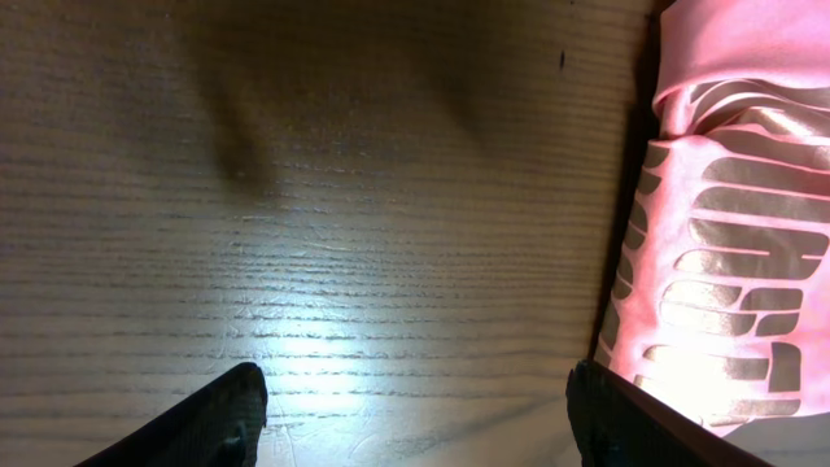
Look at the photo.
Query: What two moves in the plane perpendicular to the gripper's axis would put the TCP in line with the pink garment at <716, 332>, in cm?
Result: right 13.7 cm; down 5.2 cm
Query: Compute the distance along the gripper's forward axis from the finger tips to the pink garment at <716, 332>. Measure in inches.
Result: 3.2 in
